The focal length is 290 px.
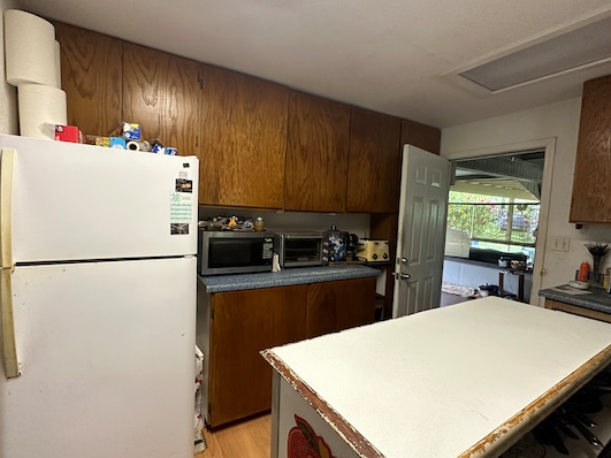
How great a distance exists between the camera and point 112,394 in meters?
1.21

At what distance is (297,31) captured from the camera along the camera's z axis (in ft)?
4.60

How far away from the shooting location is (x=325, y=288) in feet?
6.53

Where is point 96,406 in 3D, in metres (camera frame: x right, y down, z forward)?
(-0.87, 0.74, 1.18)

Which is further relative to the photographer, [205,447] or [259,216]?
[259,216]

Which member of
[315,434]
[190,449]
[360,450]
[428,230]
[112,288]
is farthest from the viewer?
[428,230]

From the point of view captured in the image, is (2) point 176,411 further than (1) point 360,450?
Yes

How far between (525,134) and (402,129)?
93cm

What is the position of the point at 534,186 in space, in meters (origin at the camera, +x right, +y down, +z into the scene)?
(3.96, -0.73, 5.03)

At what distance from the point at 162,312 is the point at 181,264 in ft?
0.75

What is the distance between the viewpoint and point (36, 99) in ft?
3.88

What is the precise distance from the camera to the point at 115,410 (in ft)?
4.01

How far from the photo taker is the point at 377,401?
56 cm

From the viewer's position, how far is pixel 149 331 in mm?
1272

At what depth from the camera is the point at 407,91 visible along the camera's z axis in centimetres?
204

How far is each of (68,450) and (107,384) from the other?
0.26m

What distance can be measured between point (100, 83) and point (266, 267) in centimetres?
138

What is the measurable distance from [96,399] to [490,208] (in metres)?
6.09

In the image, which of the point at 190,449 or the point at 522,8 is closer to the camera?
the point at 522,8

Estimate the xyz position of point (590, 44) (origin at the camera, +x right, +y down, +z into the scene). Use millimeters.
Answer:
(1428, -926, 1461)

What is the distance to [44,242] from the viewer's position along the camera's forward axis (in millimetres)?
1046

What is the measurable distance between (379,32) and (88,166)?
4.65ft

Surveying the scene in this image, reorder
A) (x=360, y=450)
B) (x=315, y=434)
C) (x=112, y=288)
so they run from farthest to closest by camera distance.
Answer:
(x=112, y=288) > (x=315, y=434) > (x=360, y=450)
